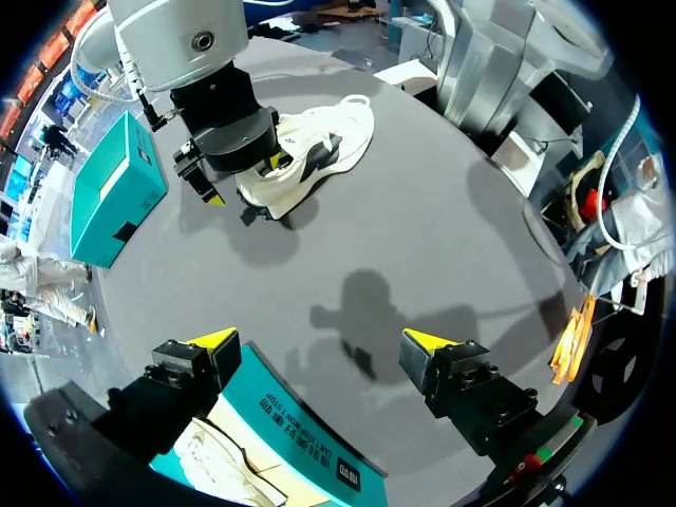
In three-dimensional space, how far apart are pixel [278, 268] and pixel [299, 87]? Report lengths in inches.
Somewhere around 18.5 in.
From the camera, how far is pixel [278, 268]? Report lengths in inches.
Around 13.9 in.
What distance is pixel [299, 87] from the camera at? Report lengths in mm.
463 mm or so.
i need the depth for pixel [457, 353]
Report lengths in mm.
Estimated at 68 mm.
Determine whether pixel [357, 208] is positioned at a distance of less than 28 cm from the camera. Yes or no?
No
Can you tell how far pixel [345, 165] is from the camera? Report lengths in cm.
Somewhere near 37.6 cm.
